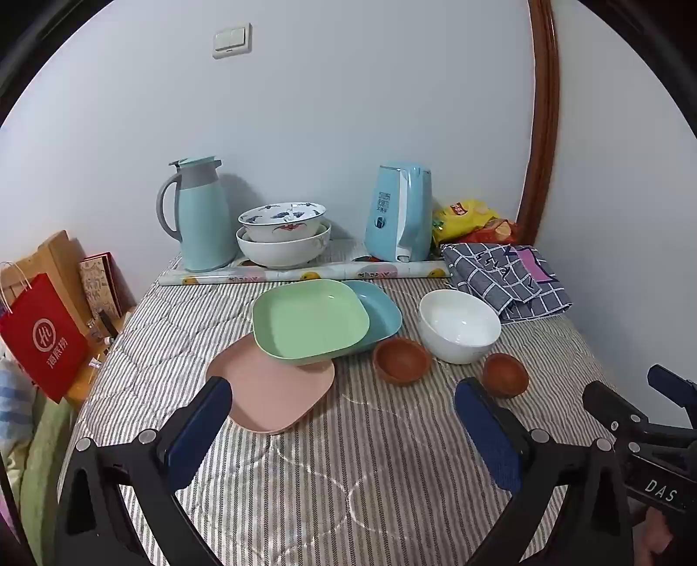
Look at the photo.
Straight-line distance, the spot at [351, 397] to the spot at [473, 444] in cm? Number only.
15.7
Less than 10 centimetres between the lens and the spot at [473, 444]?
nope
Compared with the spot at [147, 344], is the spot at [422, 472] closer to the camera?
yep
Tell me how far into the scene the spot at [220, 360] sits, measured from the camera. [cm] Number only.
31.4
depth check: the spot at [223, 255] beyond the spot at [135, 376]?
yep
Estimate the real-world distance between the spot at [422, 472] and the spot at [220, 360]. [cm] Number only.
27.5
